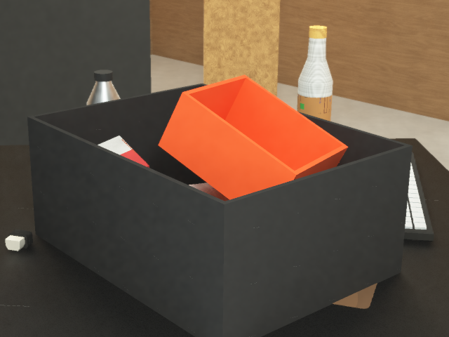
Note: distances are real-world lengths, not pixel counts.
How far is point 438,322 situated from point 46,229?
0.53 m

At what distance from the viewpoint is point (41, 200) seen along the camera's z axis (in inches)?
44.30

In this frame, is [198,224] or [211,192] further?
[211,192]

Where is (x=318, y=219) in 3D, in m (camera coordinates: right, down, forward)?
(0.104, 0.056, 0.924)

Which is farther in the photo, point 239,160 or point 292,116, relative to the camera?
point 292,116

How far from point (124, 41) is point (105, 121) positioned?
1.17 meters

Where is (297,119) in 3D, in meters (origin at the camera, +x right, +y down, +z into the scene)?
(0.091, -0.061, 1.035)

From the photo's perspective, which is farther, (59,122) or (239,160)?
(59,122)

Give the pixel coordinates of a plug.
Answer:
(19, 239)

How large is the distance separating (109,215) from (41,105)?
4.677ft

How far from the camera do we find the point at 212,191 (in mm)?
1005

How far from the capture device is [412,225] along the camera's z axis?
1169mm

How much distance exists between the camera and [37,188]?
1.13 metres

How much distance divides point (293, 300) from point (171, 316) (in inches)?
5.45

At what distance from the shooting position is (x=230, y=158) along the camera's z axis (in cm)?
93.2

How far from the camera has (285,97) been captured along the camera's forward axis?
14.006 ft

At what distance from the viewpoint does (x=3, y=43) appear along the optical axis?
2.28 m

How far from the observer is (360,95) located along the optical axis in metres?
4.21
